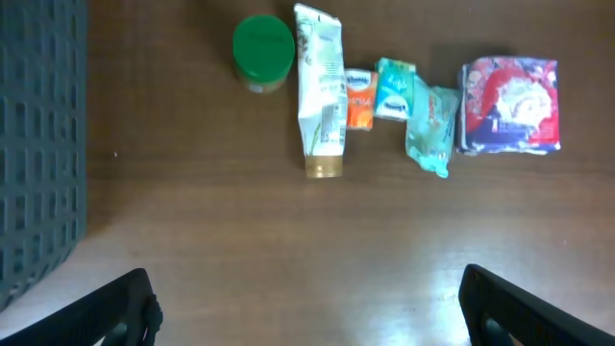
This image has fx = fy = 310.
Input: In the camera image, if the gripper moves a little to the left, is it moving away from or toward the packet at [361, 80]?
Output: Away from
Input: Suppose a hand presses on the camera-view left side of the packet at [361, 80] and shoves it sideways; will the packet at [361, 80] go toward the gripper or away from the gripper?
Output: Away from the gripper
